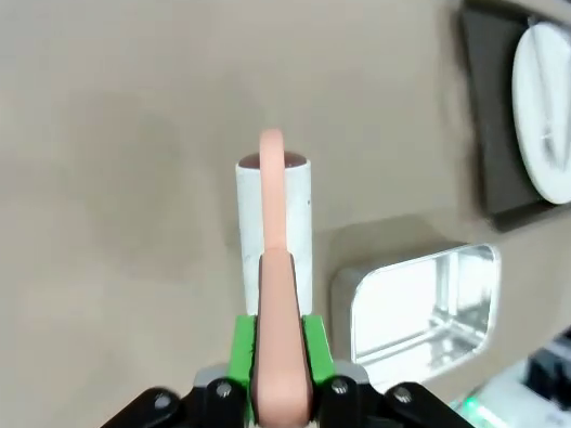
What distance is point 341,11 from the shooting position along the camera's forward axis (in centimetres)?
33.9

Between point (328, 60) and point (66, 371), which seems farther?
point (328, 60)

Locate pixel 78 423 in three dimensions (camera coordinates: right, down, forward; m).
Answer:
(-0.184, 0.184, 0.281)

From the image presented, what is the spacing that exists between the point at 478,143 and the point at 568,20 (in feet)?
1.284

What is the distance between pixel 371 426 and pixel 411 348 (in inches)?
13.09

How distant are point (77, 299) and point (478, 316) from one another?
1.323 feet

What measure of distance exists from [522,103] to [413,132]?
0.594ft

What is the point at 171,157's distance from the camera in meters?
0.296

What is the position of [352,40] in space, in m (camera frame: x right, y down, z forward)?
(0.064, -0.165, 0.346)

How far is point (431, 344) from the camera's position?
0.406m

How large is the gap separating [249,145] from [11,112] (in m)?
0.196

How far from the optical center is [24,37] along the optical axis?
0.238 meters

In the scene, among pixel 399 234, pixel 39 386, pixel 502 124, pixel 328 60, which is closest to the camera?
pixel 39 386

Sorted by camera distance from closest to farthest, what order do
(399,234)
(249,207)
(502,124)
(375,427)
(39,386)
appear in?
(375,427) → (249,207) → (39,386) → (399,234) → (502,124)

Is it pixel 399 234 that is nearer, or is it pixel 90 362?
pixel 90 362

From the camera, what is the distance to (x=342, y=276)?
0.349 metres

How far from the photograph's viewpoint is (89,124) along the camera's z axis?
0.268 meters

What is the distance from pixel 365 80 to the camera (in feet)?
1.165

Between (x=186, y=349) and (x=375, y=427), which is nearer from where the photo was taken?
(x=375, y=427)

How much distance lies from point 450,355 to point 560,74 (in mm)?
445

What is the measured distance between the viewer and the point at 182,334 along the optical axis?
0.312 metres

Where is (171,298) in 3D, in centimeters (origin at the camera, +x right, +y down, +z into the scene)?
(-9.3, 6.8, 30.6)

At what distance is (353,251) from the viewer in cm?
36.9
